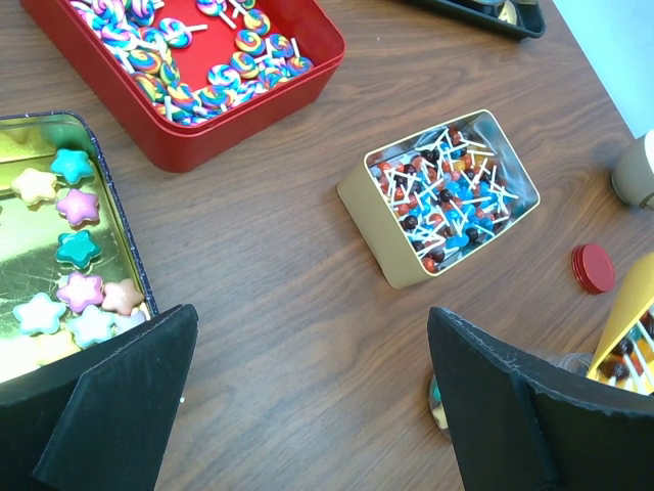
Distance of the point at [602, 239] from the lens? Report lengths in inches. Use a full sentence. Answer: Measured from the camera, the point at [602, 239] is 21.0 inches away.
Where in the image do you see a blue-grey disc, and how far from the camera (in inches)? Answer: I don't see any blue-grey disc in this image.
